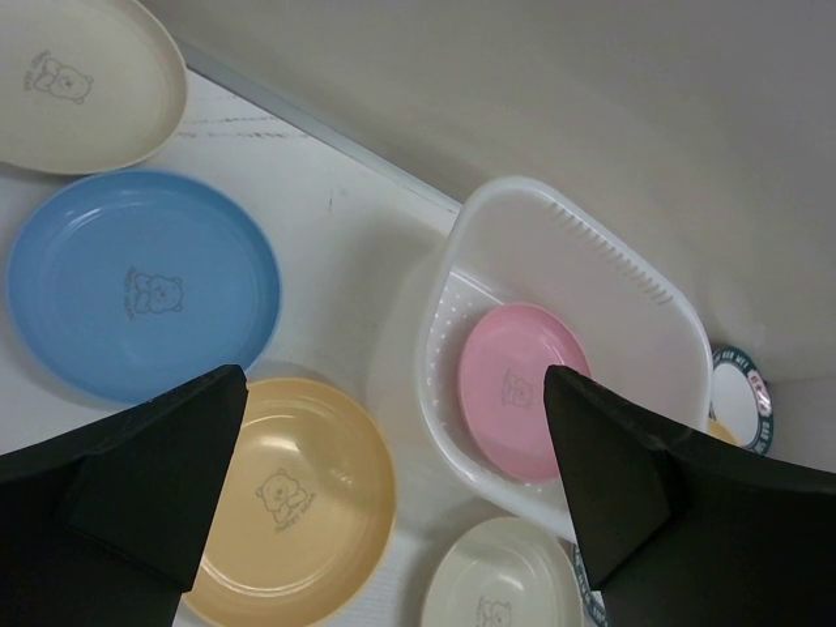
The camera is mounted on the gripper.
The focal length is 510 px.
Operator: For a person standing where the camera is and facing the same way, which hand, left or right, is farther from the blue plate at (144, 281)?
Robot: right
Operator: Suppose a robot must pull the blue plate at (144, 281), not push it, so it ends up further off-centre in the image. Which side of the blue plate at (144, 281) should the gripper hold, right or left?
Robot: left
